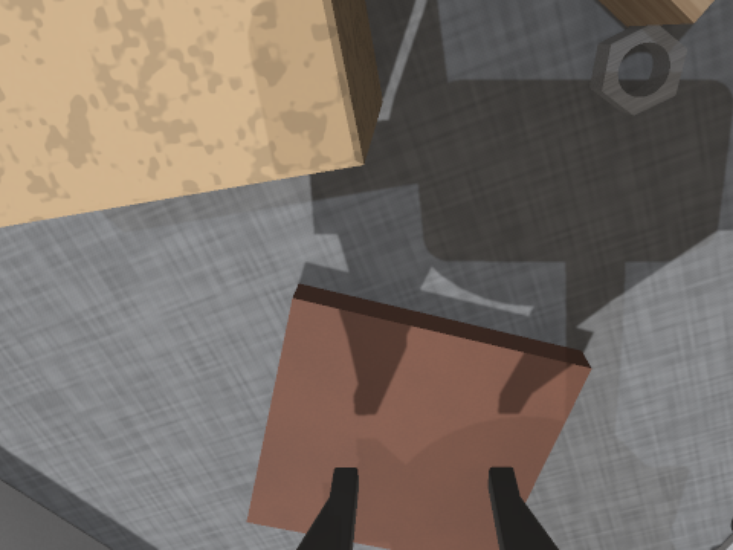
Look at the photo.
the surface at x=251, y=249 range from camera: 0.140 m
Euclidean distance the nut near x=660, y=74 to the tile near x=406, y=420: 0.107 m
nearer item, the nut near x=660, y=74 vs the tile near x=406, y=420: The nut
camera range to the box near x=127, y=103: 0.060 m
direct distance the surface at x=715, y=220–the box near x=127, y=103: 0.134 m
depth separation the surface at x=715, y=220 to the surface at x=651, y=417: 0.026 m
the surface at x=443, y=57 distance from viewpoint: 0.118 m
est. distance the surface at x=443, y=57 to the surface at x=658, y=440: 0.130 m
